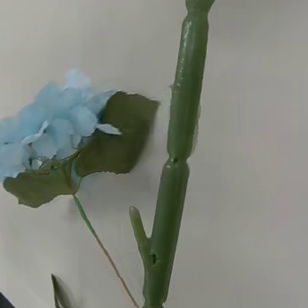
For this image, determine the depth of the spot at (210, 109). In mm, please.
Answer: 304 mm
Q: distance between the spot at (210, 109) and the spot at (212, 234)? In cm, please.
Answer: 11 cm
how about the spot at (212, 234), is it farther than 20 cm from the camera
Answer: Yep
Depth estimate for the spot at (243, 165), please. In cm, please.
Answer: 29 cm
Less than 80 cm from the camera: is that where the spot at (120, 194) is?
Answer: Yep
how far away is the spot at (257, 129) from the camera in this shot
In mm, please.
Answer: 275 mm
